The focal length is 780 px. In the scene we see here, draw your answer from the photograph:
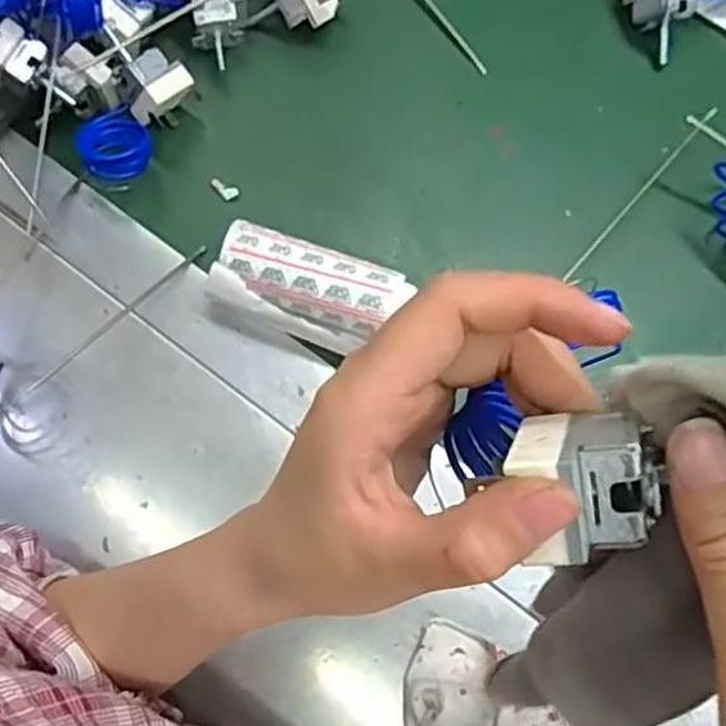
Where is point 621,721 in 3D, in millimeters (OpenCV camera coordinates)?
(73, 102, 216)

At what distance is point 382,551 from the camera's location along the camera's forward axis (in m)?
0.197

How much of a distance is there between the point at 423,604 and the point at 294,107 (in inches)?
13.08

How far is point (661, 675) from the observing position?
0.671ft

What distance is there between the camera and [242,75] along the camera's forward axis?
538mm

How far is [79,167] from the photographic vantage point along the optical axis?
51.1cm

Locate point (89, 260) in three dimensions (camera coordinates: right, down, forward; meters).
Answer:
(-0.176, -0.064, 0.494)

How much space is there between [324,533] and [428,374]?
53 millimetres

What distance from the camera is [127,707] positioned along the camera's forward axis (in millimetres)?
290

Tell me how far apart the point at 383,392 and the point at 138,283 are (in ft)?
1.068

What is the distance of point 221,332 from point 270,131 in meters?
0.144

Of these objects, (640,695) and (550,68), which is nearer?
(640,695)

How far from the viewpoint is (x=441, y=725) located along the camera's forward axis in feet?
1.325

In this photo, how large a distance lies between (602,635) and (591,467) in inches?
2.42

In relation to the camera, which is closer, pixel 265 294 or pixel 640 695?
pixel 640 695

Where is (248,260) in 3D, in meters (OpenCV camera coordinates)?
(-0.069, -0.058, 0.465)

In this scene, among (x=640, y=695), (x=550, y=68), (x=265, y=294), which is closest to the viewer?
(x=640, y=695)

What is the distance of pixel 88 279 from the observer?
0.490m

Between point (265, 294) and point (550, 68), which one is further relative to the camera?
point (550, 68)

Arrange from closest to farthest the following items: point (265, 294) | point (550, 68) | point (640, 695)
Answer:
1. point (640, 695)
2. point (265, 294)
3. point (550, 68)

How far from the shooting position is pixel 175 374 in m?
0.474

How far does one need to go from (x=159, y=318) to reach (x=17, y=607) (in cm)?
21.2

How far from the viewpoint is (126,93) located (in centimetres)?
51.1
